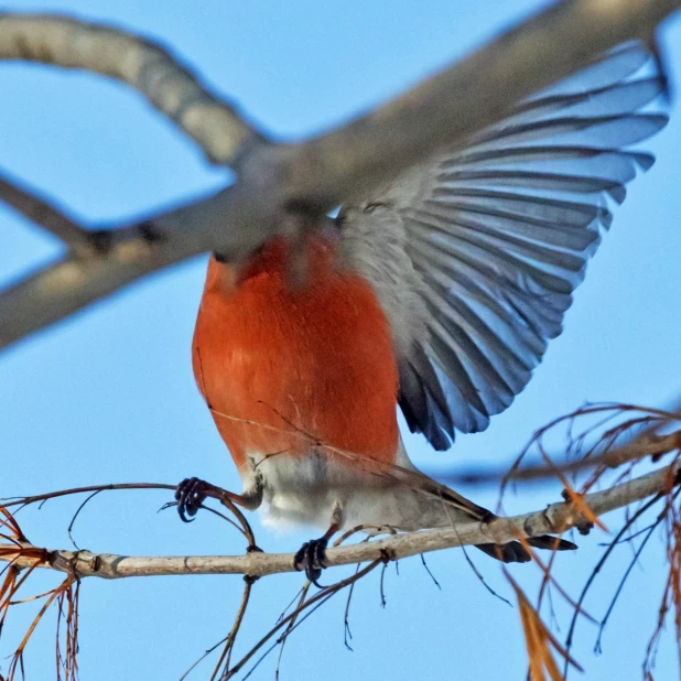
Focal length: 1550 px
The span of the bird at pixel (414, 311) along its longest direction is 145 mm.
